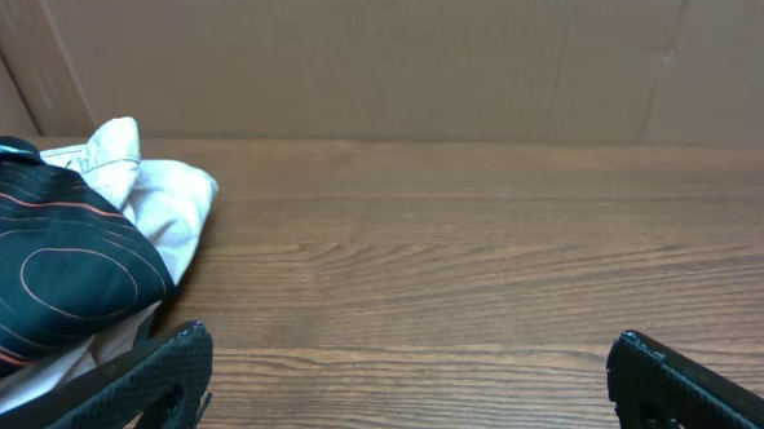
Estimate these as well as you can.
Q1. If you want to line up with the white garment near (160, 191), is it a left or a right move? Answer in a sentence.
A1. To center on the white garment near (160, 191), the arm must translate left.

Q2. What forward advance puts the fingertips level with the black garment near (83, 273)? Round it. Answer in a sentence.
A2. Measured along the approach axis, the fingertips are short of the black garment near (83, 273) by 10 cm.

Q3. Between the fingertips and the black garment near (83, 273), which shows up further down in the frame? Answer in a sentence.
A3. The fingertips are further down in the frame.

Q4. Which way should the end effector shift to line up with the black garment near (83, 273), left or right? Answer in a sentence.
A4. With respect to the fingers, the black garment near (83, 273) is located on the left.

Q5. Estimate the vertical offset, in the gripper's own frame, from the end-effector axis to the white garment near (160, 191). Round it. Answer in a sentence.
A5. The up/down move of the end effector in its own frame that lines it up with the white garment near (160, 191) is 8 cm down.

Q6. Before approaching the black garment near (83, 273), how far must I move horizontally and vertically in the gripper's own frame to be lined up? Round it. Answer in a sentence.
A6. The sideways and vertical offset from the gripper's axis to the black garment near (83, 273) is 16 cm left and 5 cm down.

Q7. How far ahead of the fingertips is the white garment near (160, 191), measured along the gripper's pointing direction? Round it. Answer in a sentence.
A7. Along where the gripper points, the separation between its tips and the white garment near (160, 191) is 25 cm.

